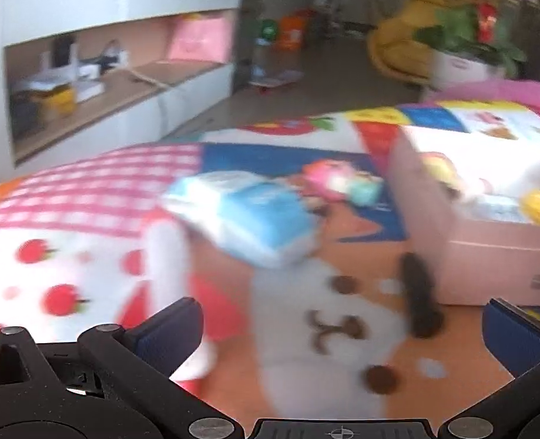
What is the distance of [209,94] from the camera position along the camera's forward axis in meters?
2.197

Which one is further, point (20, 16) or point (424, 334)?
point (20, 16)

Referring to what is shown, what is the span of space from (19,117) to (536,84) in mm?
1408

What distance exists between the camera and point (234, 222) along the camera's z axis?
29.3 cm

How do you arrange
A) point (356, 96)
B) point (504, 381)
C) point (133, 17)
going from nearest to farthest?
point (504, 381)
point (133, 17)
point (356, 96)

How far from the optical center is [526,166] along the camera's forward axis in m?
0.414

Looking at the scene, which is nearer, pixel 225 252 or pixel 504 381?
pixel 504 381

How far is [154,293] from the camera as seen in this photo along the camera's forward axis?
22.3 centimetres

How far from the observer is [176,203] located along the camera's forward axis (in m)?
0.311

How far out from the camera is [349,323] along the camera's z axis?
26.7 cm

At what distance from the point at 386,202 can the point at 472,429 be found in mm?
362

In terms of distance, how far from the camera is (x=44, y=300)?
0.254 m

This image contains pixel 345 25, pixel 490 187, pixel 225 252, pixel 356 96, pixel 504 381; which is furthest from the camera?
pixel 345 25

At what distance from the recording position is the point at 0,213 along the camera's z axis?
33.5 cm

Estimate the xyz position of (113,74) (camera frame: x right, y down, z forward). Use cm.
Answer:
(-71.6, -62.5, 180.3)

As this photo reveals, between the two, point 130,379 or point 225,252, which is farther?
point 225,252

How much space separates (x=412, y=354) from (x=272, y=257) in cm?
10.5

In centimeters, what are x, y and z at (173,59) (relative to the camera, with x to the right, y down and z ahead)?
(-53.5, -83.6, 221.0)

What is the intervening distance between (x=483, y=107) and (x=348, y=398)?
663 mm

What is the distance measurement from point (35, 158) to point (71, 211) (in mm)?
973

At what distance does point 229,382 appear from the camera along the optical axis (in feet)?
0.729

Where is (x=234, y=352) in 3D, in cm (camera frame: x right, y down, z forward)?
(-2.1, 7.5, 24.2)

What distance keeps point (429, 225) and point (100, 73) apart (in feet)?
5.813
